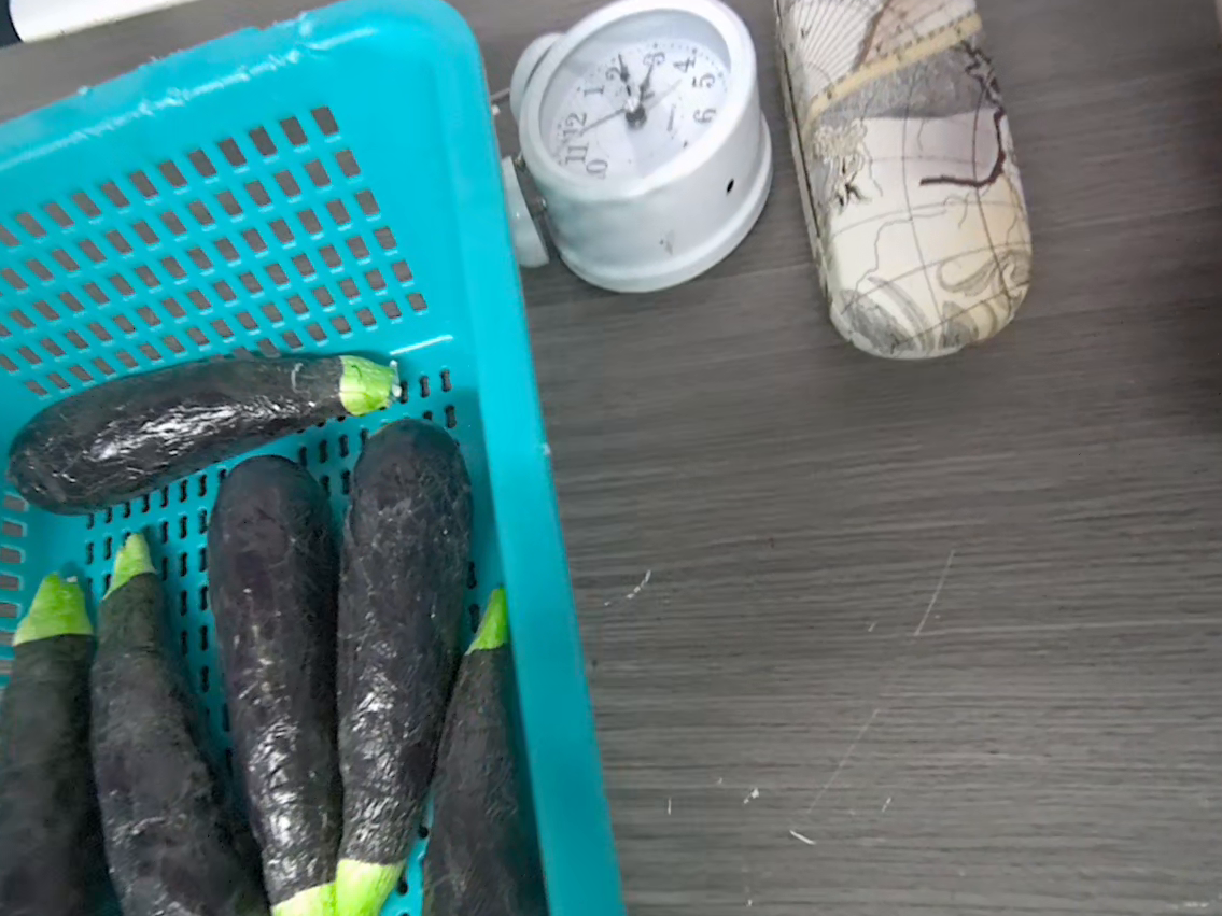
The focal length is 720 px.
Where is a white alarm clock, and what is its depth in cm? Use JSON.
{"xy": [635, 97], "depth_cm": 24.7}
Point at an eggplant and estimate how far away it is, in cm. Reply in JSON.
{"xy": [146, 428], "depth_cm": 27.9}
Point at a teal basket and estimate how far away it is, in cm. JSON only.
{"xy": [254, 200], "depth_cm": 23.8}
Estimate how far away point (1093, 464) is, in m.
0.221
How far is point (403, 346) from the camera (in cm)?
28.8
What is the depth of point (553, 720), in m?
0.147
